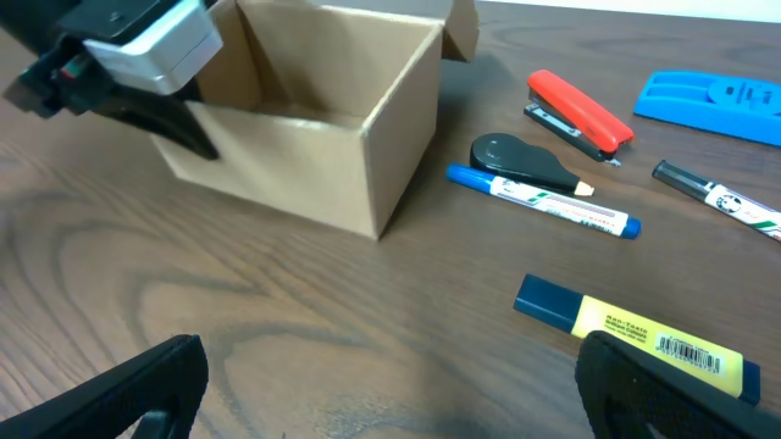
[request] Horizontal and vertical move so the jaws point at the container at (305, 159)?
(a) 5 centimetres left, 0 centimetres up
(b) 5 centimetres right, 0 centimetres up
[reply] a
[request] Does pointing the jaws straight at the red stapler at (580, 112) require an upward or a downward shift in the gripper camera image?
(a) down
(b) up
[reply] b
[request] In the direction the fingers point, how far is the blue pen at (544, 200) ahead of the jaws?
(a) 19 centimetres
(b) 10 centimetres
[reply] a
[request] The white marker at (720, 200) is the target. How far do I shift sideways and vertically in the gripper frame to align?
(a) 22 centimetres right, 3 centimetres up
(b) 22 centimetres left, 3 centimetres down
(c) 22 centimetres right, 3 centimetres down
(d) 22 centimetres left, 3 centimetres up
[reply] c
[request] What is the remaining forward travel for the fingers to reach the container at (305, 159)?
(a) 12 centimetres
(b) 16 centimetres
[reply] b
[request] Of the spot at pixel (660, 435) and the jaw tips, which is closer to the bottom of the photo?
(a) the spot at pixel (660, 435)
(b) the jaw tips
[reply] a
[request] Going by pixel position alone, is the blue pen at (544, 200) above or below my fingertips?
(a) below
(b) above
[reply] b
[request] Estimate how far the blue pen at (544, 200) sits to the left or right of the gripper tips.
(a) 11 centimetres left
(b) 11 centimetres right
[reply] b
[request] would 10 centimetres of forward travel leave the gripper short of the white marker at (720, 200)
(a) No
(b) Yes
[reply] b
